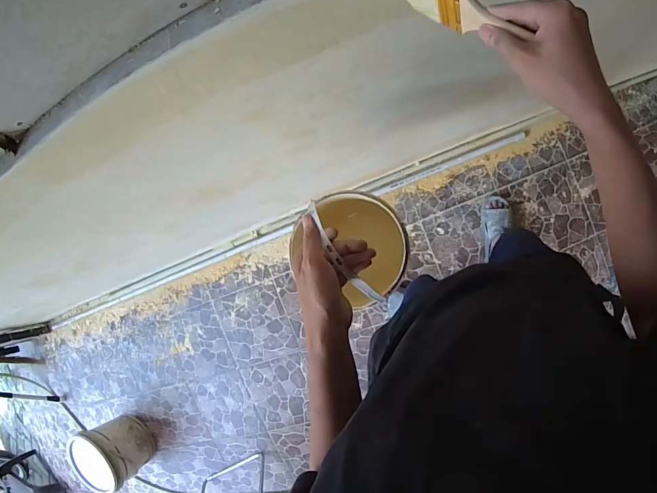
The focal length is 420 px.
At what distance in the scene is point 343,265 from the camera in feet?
1.689

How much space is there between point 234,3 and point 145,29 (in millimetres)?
98

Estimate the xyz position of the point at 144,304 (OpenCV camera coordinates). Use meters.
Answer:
(-0.835, 0.276, 1.747)

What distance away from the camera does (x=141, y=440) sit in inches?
67.63

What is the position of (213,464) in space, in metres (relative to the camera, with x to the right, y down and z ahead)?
(-0.563, 1.025, 1.707)

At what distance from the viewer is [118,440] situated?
157.3 cm

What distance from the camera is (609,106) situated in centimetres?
26.7

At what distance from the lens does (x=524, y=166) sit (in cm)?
133.2

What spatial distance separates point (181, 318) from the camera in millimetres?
1702

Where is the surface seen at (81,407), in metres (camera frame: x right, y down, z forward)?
(-1.408, 0.929, 1.917)

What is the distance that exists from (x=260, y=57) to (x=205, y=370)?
4.951ft

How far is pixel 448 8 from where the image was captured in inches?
13.70

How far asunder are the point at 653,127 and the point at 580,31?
1.390 meters

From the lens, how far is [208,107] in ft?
1.612

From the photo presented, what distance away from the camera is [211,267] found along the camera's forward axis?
166.3 centimetres
